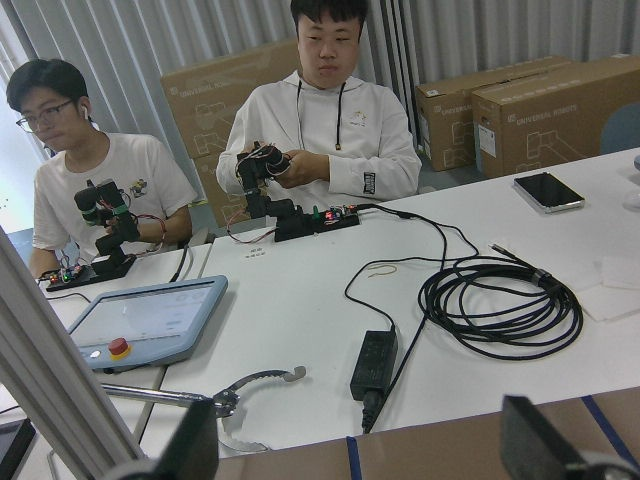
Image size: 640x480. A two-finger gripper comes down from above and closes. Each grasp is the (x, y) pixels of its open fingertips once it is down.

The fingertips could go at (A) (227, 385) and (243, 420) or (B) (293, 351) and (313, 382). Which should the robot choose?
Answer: A

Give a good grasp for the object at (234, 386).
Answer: [[215, 405], [248, 394]]

